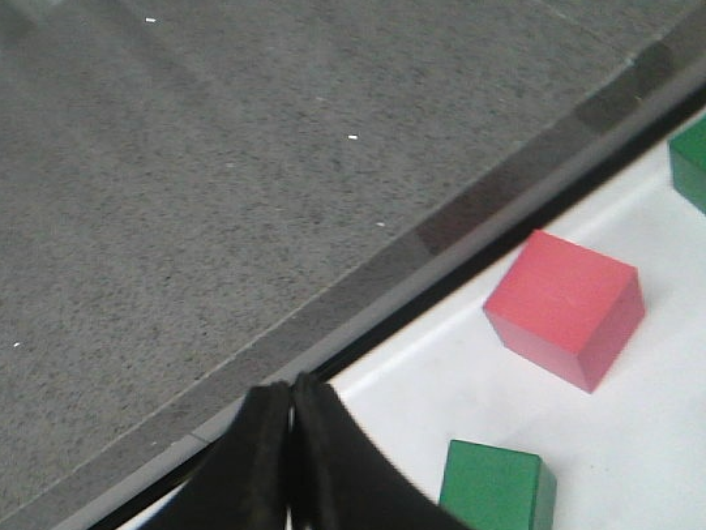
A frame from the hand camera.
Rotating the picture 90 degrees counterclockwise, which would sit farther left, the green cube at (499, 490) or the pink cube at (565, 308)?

the pink cube

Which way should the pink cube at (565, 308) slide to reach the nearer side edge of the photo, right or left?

right

